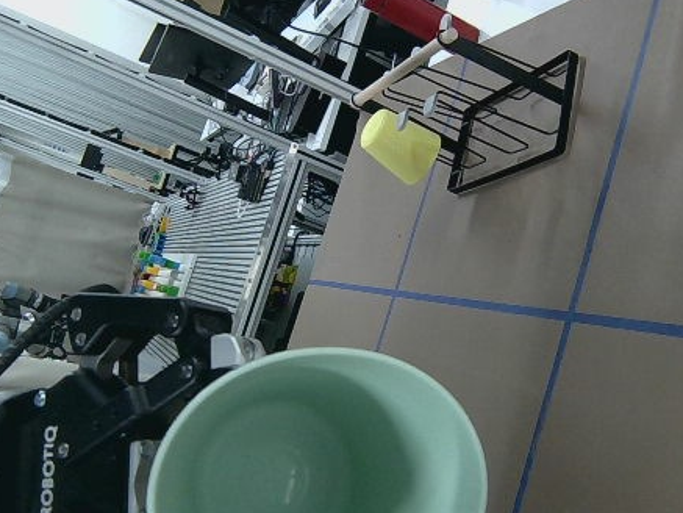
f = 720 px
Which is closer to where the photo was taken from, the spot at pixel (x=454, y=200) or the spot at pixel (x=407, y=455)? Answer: spot at pixel (x=407, y=455)
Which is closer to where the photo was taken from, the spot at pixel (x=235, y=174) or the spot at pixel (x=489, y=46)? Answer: spot at pixel (x=489, y=46)
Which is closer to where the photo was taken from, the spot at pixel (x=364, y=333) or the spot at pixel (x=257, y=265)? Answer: spot at pixel (x=364, y=333)
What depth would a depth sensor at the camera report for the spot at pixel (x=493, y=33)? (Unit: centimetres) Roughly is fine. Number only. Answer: 129
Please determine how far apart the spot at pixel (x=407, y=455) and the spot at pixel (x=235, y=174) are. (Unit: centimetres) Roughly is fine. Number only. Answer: 235
